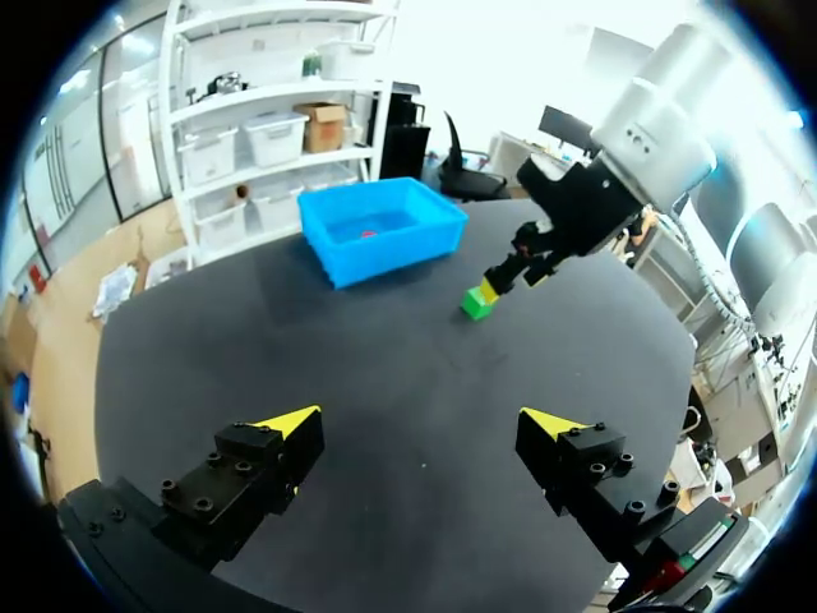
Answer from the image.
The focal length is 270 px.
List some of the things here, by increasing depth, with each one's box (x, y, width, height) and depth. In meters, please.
1. blue plastic bin: [299, 178, 168, 111], 0.443 m
2. white storage box: [244, 112, 65, 55], 0.918 m
3. cardboard box: [294, 103, 52, 50], 1.058 m
4. white storage box: [194, 198, 52, 61], 1.077 m
5. white metal shelf: [183, 147, 191, 54], 1.250 m
6. white storage box: [250, 171, 54, 31], 1.258 m
7. white metal shelf: [200, 221, 101, 43], 1.345 m
8. black office chair: [439, 112, 72, 90], 1.456 m
9. white storage box: [301, 163, 58, 29], 1.459 m
10. black computer monitor: [539, 106, 55, 46], 2.096 m

